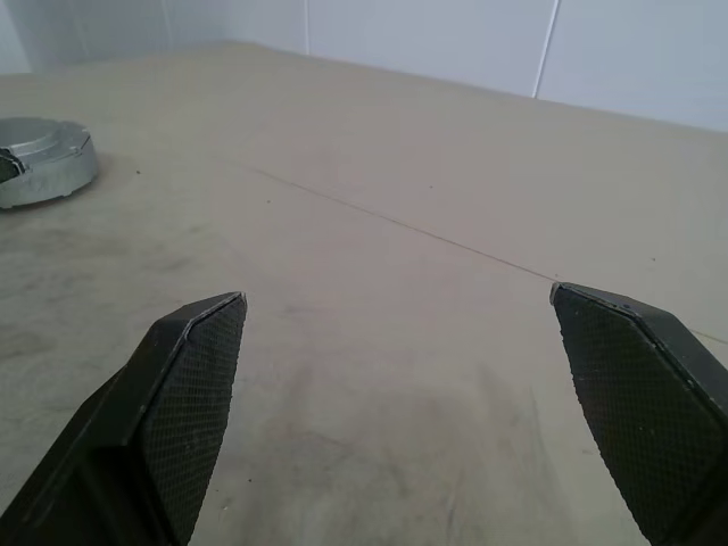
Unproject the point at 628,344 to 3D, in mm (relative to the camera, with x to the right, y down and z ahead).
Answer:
(45, 12, 74)

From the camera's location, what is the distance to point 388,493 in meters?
0.152

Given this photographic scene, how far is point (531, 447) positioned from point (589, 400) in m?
0.088

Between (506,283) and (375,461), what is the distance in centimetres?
12.7

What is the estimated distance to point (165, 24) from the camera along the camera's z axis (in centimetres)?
87.9

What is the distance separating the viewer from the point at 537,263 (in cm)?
25.8

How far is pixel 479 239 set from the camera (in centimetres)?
27.8

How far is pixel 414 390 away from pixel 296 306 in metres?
0.076

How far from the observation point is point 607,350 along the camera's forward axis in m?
0.080

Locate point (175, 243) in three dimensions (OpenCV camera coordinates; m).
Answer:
(-0.112, -0.017, 0.274)

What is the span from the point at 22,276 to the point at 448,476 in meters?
0.247

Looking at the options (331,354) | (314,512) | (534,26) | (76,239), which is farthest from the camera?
(534,26)

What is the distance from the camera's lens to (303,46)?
29.22 inches

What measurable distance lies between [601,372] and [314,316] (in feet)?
0.506

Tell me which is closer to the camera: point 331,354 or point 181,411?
point 181,411

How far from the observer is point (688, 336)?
70mm

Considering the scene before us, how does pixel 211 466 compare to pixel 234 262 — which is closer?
pixel 211 466

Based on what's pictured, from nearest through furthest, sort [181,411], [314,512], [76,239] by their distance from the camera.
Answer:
[181,411] < [314,512] < [76,239]

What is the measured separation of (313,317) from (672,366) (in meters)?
0.171

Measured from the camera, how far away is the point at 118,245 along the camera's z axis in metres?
0.273

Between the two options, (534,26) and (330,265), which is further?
(534,26)

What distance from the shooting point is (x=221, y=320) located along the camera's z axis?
88 millimetres

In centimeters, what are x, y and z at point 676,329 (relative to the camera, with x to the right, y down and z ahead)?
(5.2, 0.9, 7.2)
